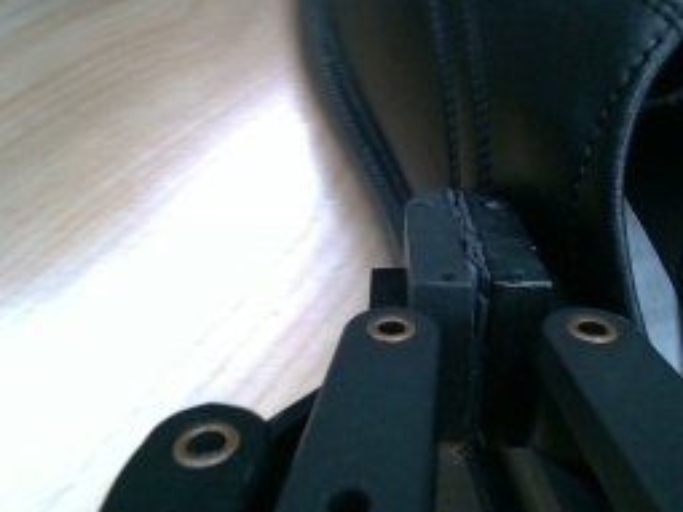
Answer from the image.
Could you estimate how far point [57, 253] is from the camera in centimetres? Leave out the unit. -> 15
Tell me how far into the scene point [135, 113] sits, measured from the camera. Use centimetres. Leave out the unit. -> 16
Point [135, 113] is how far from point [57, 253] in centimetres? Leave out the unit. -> 4
